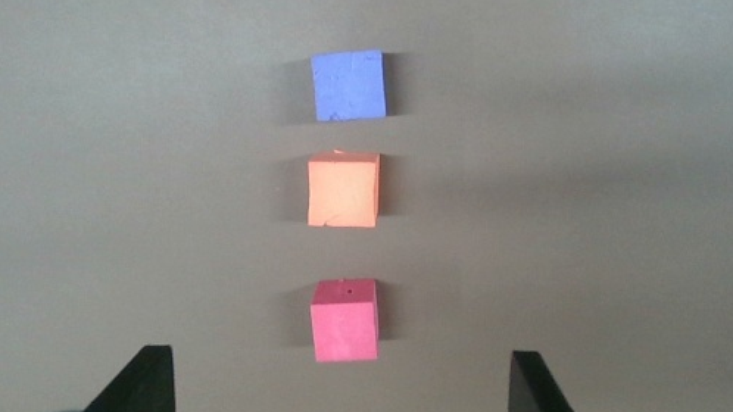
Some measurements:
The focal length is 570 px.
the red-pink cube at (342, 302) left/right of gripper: left
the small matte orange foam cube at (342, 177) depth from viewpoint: 0.52 meters
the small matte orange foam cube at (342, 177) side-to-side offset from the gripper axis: left by 0.02 meters
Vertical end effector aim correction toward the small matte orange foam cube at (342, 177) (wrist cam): up
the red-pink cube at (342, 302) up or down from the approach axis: down
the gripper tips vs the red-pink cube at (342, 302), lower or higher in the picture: lower
